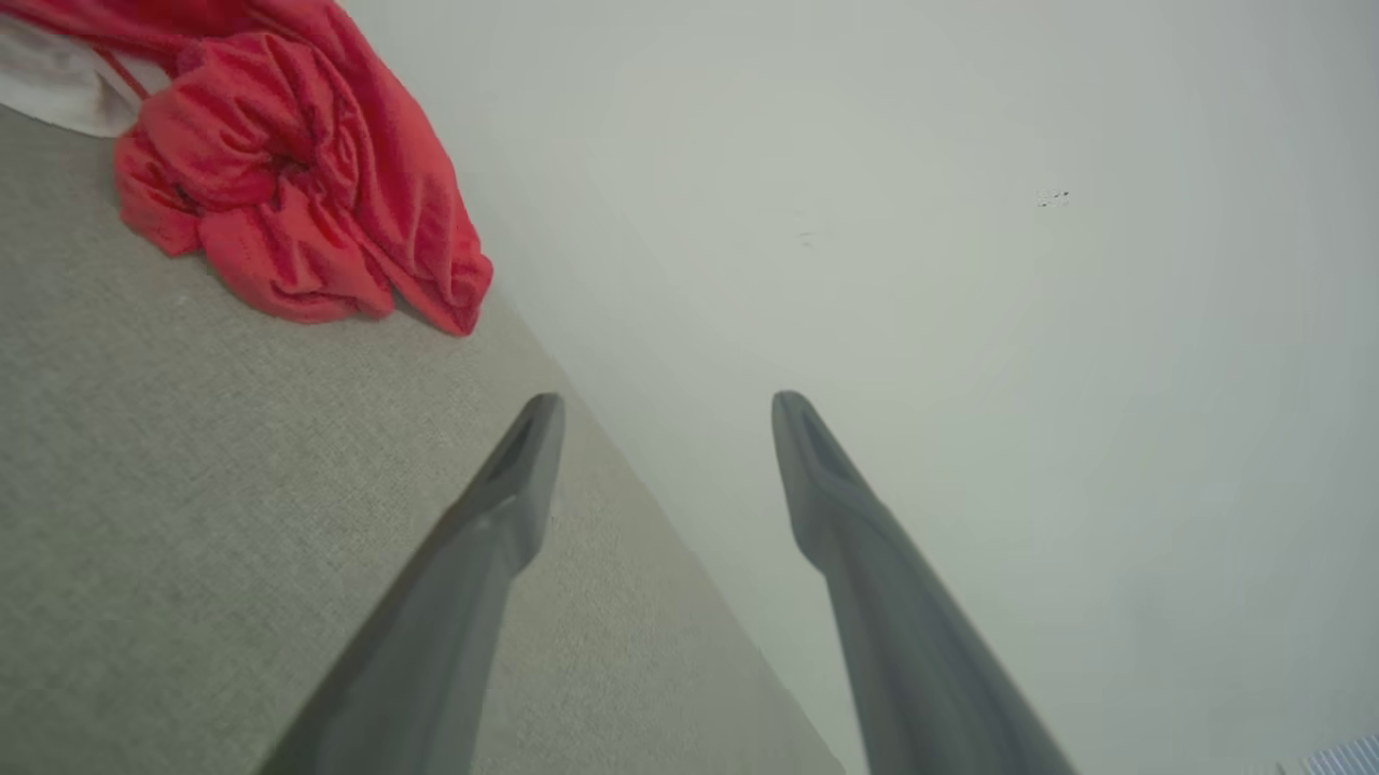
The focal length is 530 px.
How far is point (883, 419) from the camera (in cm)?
66.7
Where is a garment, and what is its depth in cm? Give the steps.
Pixel: (284, 173)
Opposite edges: (133, 226), (391, 73)
Size in the image = √((391 - 133)² + (226 - 73)²) = 300 px
True size ≈ 11.2 cm
Distance = focal length × true size / size in the image = 530 × 11.2 / 300 = 19.8 cm
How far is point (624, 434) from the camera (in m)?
0.689
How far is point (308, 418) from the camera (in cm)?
21.0
